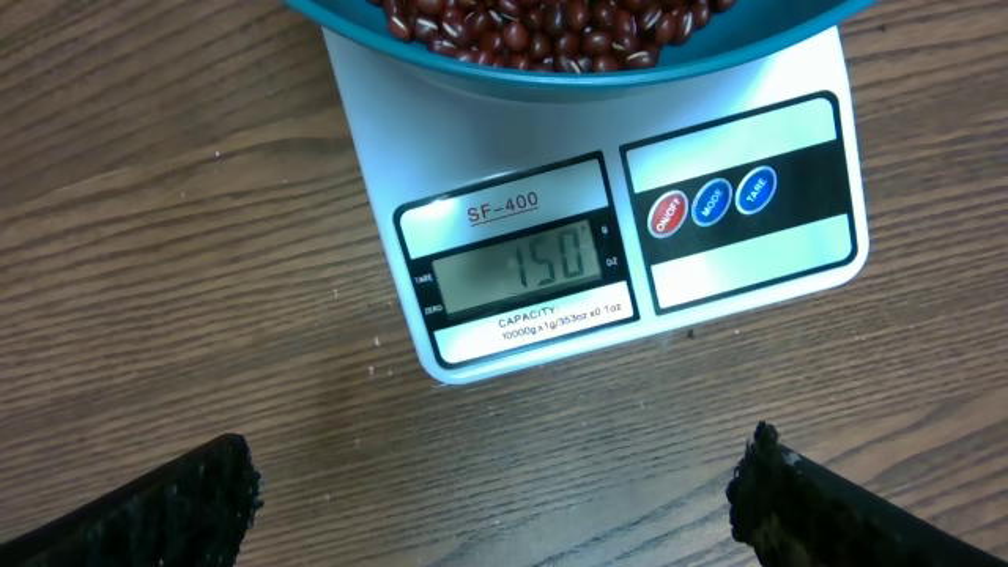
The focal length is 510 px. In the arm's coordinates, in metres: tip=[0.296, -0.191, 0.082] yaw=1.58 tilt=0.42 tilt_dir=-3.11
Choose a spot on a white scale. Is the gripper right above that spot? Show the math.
White scale: pixel (596, 222)
Where the gripper would land: (505, 378)
Gap right in the image ≈ 0.027 m
Gap up in the image ≈ 0.052 m
Image right, in the arm's axes = (cos(yaw), sin(yaw)) = (cos(1.58), sin(1.58)) = (-0.009, 1.000)
Image up, in the arm's axes = (-sin(yaw), cos(yaw)) = (-1.000, -0.009)
Move = gap right × image right + gap up × image up = 0.027 × (-0.009, 1.000) + 0.052 × (-1.000, -0.009) = (-0.052, 0.027) m
Target = tip + move = (0.296, -0.191) + (-0.052, 0.027) = (0.244, -0.164) m
Length of the move = √((-0.052)² + 0.027²) = 0.059 m
Lined up (within 0.02 m)? 0.059 ≥ 0.02, so no
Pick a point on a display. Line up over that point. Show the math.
Display: pixel (547, 260)
Where the gripper would land: (505, 378)
Gap right in the image ≈ 0.012 m
Gap up in the image ≈ 0.040 m
Image right, in the arm's axes = (cos(yaw), sin(yaw)) = (cos(1.58), sin(1.58)) = (-0.009, 1.000)
Image up, in the arm's axes = (-sin(yaw), cos(yaw)) = (-1.000, -0.009)
Move = gap right × image right + gap up × image up = 0.012 × (-0.009, 1.000) + 0.040 × (-1.000, -0.009) = (-0.040, 0.012) m
Target = tip + move = (0.296, -0.191) + (-0.040, 0.012) = (0.256, -0.179) m
Length of the move = √((-0.040)² + 0.012²) = 0.042 m
Lined up before moving (within 0.02 m)? 0.042 ≥ 0.02, so no
